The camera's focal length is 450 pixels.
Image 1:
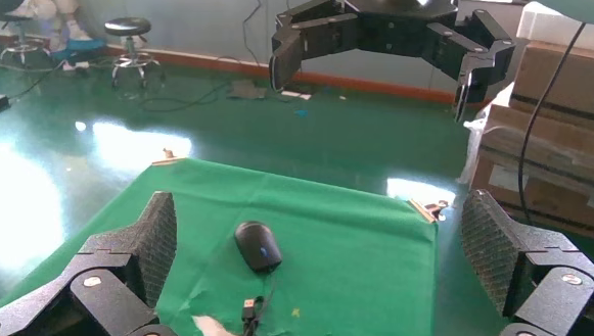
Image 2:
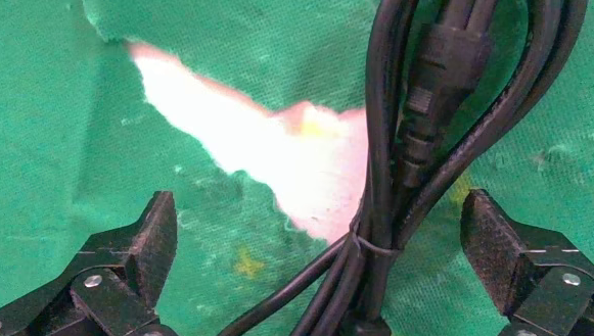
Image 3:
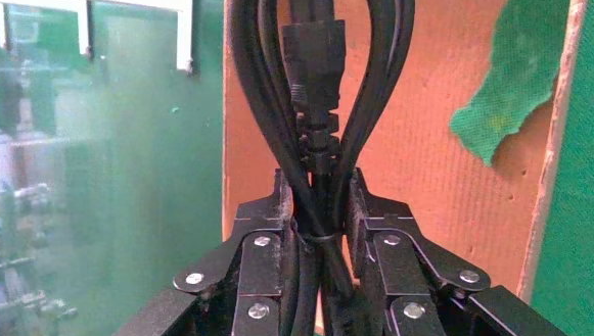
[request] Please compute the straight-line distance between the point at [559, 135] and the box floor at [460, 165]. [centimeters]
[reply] I get 4.8cm.
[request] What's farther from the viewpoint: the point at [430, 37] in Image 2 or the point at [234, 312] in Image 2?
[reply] The more distant is the point at [234, 312] in Image 2.
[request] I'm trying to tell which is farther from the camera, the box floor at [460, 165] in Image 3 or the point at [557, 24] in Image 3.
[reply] The box floor at [460, 165] in Image 3, I'd say.
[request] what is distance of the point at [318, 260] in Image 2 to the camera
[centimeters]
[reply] It's about 15.8cm away.
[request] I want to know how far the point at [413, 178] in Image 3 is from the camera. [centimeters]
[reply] That's 24.8cm.
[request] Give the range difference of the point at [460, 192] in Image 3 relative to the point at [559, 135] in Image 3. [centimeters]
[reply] The gap is 3.6cm.
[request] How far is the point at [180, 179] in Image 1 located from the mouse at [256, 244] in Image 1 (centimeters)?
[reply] Roughly 28.1cm.
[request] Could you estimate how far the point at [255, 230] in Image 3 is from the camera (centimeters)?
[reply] Approximately 12.5cm.
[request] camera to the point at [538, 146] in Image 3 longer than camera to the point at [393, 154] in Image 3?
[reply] No.
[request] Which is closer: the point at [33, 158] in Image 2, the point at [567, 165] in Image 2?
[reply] The point at [567, 165] in Image 2, it seems.
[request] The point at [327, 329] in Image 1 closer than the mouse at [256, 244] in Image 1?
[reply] Yes.
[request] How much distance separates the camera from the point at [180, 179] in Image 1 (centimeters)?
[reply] About 88.4cm.
